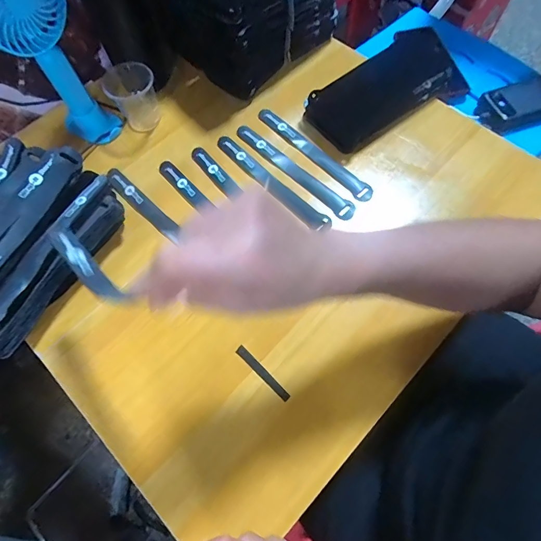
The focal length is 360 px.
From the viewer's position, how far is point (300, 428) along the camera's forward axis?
0.372m

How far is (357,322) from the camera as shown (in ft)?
1.232

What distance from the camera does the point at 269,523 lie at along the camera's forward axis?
337 mm

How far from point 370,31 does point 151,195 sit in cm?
126.7

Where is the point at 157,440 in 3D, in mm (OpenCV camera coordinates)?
(-108, 162, 347)

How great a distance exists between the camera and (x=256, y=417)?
0.373 meters

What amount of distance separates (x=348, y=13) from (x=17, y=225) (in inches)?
55.98

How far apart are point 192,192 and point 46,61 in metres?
0.236

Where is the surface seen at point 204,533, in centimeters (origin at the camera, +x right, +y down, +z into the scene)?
(-5.9, 23.5, 32.5)

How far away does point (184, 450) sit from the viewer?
0.349m

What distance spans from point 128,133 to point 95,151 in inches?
2.13

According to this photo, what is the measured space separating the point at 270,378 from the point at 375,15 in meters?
1.396

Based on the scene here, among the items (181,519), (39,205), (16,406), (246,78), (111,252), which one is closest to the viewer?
(181,519)

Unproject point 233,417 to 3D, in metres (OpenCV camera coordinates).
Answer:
(-0.038, 0.150, 0.370)

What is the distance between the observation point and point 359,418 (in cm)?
36.8

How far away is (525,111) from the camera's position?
2.139ft

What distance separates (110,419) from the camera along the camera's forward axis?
14.13 inches

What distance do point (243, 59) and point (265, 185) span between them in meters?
0.180

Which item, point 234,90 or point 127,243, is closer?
point 127,243

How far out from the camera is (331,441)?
0.367m

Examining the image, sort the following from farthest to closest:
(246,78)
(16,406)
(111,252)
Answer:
(16,406) → (246,78) → (111,252)

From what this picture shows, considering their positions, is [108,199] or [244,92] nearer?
[108,199]

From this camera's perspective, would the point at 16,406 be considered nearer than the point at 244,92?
No
